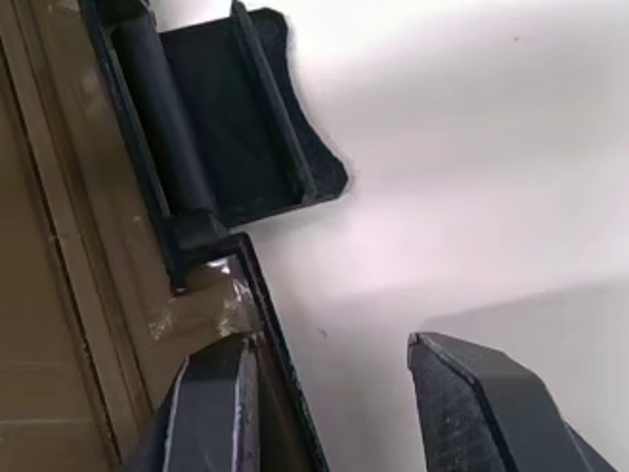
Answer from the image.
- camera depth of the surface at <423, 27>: 0.132 metres
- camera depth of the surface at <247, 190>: 0.113 metres
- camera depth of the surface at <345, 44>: 0.130 metres
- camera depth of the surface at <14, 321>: 0.097 metres
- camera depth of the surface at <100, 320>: 0.099 metres
